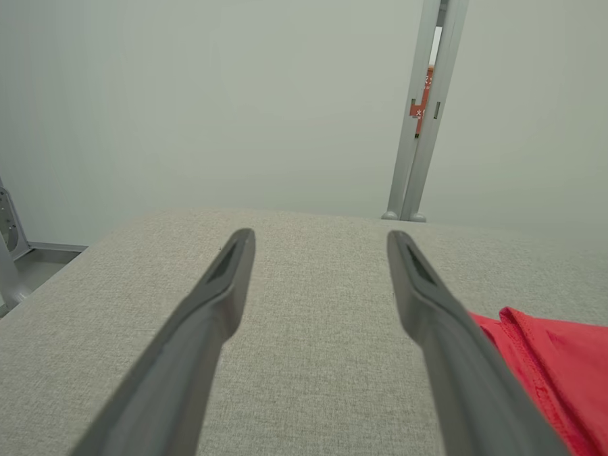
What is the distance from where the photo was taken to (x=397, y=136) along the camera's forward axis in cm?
72.0

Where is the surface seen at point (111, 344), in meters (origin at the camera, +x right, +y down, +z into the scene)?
(-0.152, 0.092, 0.261)

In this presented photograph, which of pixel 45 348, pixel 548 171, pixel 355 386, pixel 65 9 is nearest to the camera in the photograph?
pixel 355 386

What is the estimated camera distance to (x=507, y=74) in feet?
2.109

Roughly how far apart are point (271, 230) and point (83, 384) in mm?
251

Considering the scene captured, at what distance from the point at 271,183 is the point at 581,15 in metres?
0.699

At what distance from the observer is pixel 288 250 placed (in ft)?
1.240

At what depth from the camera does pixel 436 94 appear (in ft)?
2.216

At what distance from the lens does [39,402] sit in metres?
0.217

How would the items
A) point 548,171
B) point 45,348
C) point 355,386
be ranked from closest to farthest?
1. point 355,386
2. point 45,348
3. point 548,171

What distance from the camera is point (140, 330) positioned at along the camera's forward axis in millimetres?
274

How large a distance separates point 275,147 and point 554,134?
1.990ft

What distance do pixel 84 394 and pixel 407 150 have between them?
0.701m

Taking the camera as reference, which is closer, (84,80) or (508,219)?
(84,80)

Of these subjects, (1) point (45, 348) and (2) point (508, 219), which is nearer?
(1) point (45, 348)

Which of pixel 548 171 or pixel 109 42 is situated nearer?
pixel 109 42

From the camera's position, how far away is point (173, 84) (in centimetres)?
69.3

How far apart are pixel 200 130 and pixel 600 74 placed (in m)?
0.841

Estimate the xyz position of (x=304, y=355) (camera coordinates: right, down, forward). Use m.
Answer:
(0.001, 0.097, 0.252)

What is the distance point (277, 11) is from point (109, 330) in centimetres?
62.1

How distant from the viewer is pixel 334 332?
0.272 metres

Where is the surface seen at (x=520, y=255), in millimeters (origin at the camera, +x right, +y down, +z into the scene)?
(265, 33, 397)

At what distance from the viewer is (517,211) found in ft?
2.547
